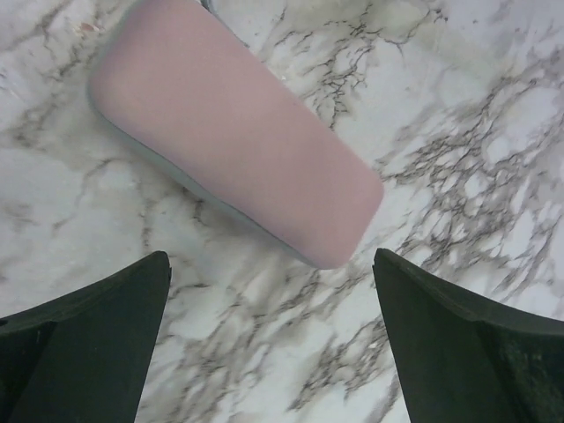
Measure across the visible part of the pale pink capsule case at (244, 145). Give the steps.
Physical span ≈ 16.5 cm
Edge pixels: (116, 33), (357, 244)
Span in the image = √((357 - 116)² + (244 - 33)²) = 320 px
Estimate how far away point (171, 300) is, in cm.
22.5
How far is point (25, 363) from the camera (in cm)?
6.8
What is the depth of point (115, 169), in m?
0.198
